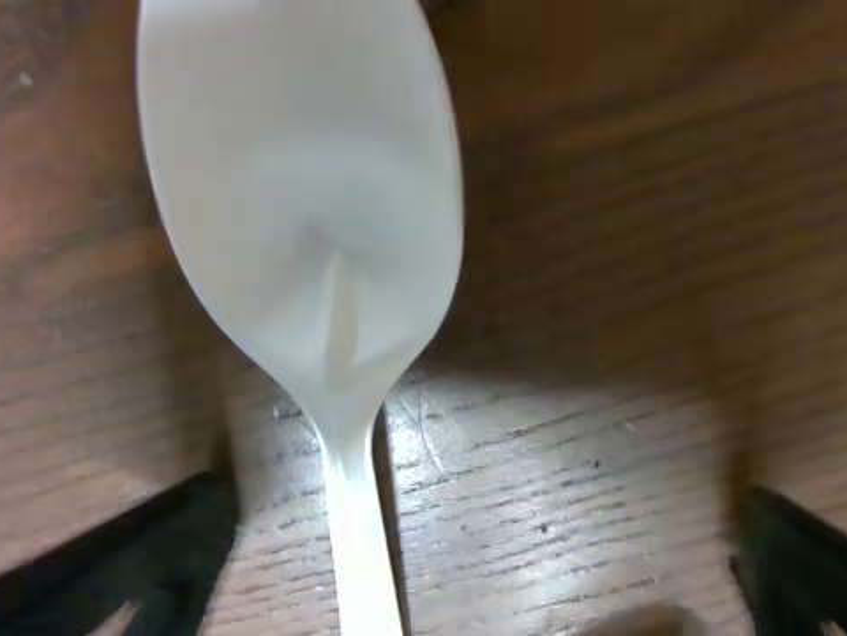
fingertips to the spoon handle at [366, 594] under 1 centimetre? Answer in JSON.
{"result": false}
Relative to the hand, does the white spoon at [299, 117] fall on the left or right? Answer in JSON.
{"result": "left"}
